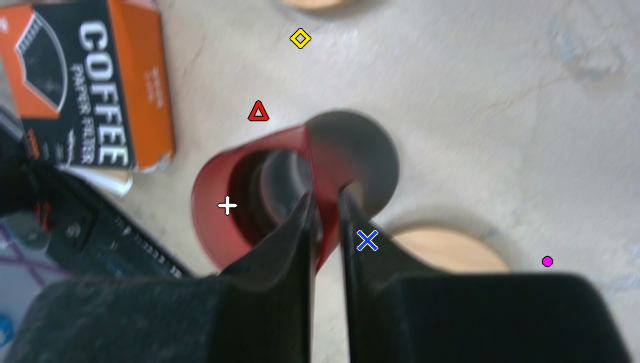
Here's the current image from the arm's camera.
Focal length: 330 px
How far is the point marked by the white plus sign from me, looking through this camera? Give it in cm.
17.5 centimeters
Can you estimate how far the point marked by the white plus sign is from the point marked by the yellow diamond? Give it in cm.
15.1 centimeters
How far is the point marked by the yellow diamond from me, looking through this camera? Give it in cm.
25.4 centimeters
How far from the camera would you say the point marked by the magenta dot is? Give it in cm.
23.6 centimeters
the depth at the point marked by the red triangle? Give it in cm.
27.9 centimeters
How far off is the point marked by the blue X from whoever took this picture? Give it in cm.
10.4 centimeters
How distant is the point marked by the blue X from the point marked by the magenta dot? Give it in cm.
20.2 centimeters
